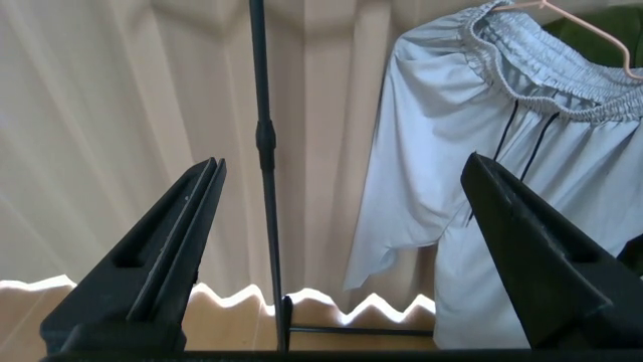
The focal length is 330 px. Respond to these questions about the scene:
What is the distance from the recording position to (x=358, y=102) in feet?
2.130

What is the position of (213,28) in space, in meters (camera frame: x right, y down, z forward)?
(-0.203, -0.302, 0.648)

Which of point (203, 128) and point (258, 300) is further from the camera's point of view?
point (258, 300)

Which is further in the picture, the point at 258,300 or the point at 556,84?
the point at 258,300

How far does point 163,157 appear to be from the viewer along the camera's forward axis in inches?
33.10

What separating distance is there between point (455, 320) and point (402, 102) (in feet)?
1.865

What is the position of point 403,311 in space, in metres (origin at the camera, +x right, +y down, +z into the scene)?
(0.306, 0.458, 1.167)

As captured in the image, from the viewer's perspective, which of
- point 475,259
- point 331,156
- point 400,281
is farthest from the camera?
point 400,281

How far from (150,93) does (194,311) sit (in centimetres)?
82.9

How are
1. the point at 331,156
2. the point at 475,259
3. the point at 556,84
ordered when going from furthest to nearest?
1. the point at 331,156
2. the point at 475,259
3. the point at 556,84

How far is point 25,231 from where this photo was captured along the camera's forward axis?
1.052 metres

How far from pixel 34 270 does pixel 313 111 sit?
1.230 meters

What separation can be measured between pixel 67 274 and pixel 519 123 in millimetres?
1473

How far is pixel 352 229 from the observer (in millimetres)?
900

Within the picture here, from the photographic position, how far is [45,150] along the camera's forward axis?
809 millimetres

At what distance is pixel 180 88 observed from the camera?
26.28 inches

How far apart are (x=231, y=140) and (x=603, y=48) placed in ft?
2.316

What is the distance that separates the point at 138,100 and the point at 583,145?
0.828 metres

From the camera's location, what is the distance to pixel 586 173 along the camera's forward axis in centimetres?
44.2

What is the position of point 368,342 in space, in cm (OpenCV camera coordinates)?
(17.2, 53.8, 110.3)

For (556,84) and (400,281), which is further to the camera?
(400,281)

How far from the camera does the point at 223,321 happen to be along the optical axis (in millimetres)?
1167

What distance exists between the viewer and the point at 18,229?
104.7cm
